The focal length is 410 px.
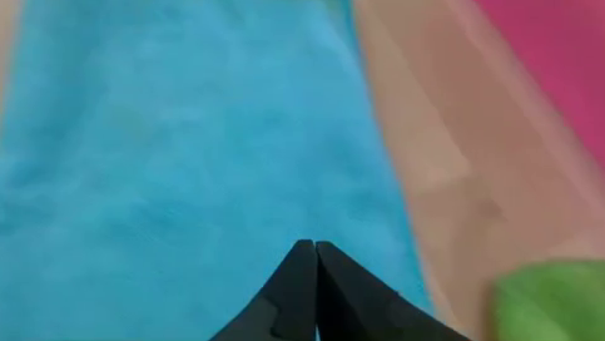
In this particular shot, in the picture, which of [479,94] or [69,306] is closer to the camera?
[69,306]

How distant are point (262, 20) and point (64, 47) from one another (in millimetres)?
118

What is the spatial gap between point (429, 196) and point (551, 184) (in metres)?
0.067

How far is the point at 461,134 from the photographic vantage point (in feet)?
0.745

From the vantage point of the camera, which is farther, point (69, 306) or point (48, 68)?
point (48, 68)

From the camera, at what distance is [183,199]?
0.198 metres

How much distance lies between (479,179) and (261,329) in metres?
0.185

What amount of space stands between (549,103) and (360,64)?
11.1 centimetres

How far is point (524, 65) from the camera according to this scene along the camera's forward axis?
25.3 cm

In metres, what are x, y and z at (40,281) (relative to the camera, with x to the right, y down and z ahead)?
(-0.118, 0.050, 0.174)

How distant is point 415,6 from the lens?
0.886 ft

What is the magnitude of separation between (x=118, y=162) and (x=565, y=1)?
260 mm

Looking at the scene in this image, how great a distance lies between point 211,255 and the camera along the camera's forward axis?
0.611 ft

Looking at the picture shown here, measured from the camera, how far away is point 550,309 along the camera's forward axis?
17.5 cm

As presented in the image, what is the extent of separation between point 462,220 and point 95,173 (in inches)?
7.28

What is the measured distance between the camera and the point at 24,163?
7.83 inches

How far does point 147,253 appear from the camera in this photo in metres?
0.184

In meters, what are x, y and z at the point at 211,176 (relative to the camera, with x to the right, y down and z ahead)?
(-0.047, 0.003, 0.204)

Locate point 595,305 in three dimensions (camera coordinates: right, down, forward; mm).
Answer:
(124, 57, 174)

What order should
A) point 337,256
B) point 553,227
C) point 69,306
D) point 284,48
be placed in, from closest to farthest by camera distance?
point 337,256 < point 69,306 < point 553,227 < point 284,48

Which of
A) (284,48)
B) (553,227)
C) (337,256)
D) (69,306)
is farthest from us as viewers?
(284,48)

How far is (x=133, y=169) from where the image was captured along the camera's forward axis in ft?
0.664

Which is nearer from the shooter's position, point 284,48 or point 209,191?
point 209,191
